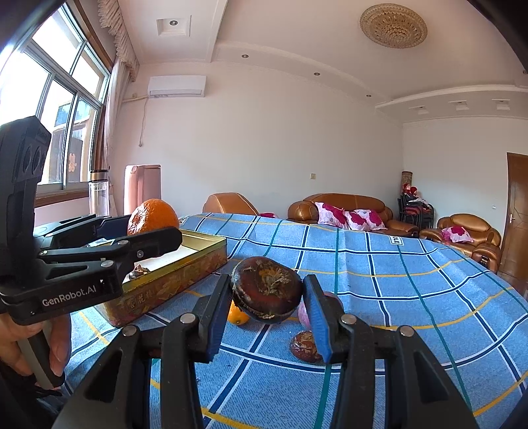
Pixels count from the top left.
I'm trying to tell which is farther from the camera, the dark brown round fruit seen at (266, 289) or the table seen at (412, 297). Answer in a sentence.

Checking the dark brown round fruit seen at (266, 289) against the table seen at (412, 297), the farther from the camera turns out to be the table.

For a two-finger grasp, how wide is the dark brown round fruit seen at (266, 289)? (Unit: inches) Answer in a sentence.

To fit around the dark brown round fruit seen at (266, 289), the fingers should spread 1.6 in.

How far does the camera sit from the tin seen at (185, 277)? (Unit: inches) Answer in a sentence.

The tin seen at (185, 277) has a depth from the camera of 11.6 in.

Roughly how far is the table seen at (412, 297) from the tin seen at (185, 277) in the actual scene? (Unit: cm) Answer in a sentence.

The segment joining the table seen at (412, 297) and the tin seen at (185, 277) has a length of 37.4 cm.

